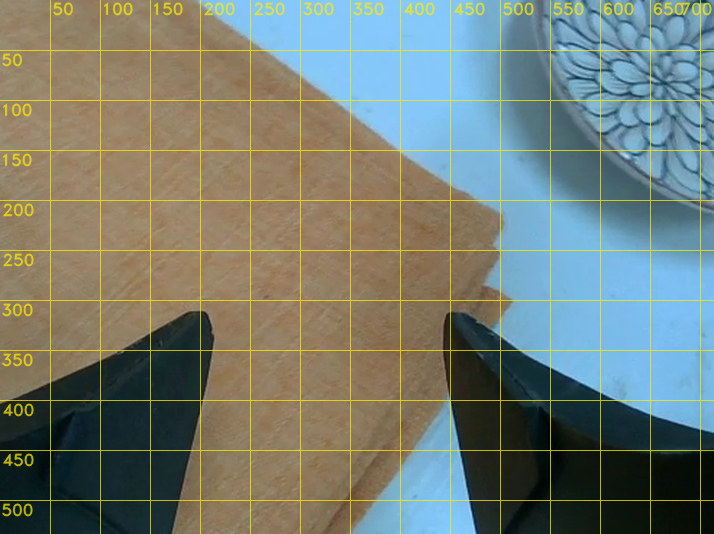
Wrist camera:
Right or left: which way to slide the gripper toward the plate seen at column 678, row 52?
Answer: right
